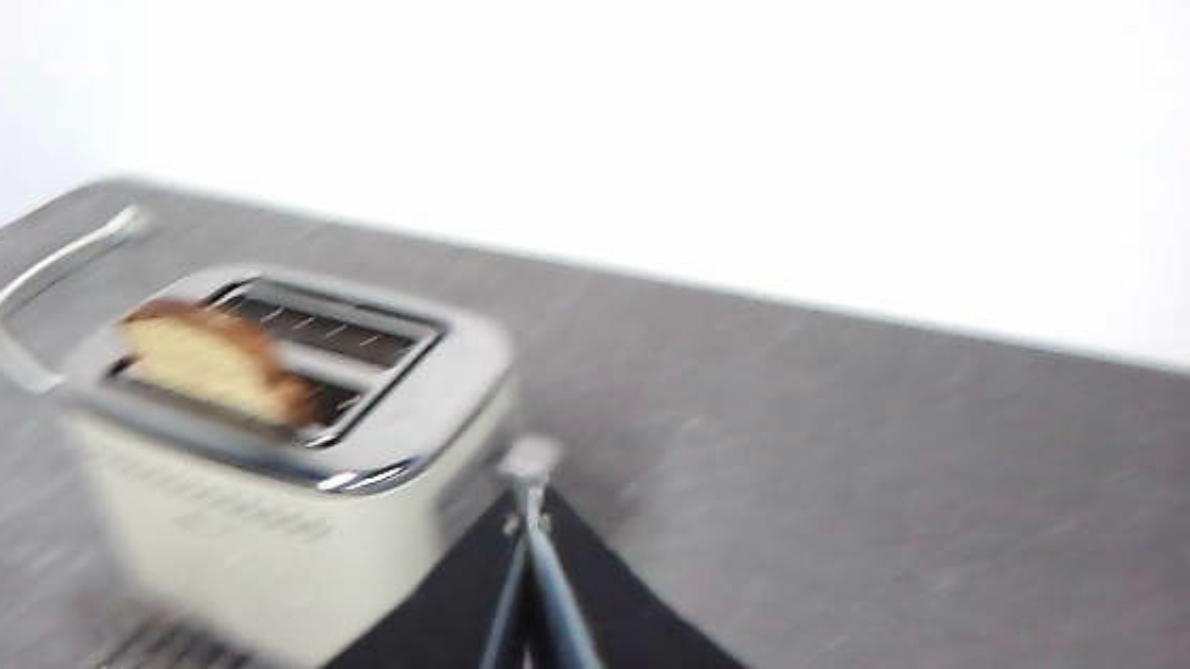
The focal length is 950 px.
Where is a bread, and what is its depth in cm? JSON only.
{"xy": [204, 352], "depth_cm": 48.8}
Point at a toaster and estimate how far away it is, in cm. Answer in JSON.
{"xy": [274, 536], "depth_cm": 48.7}
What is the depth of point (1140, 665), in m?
0.530
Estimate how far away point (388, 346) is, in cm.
53.2
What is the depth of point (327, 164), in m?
1.024
